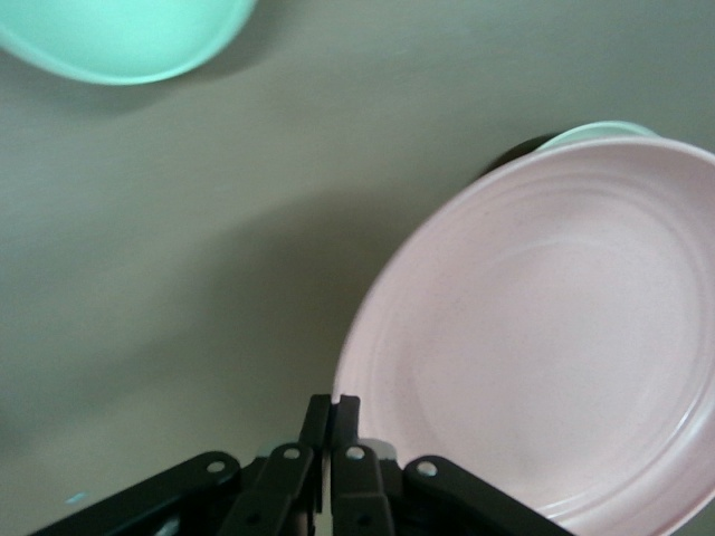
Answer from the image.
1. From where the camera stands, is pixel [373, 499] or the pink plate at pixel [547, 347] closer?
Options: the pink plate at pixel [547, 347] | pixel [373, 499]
pixel [373, 499]
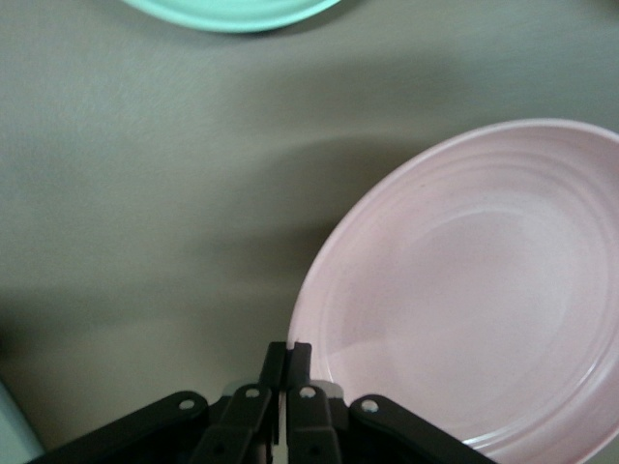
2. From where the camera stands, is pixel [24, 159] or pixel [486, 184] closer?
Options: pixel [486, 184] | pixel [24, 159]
pixel [486, 184]
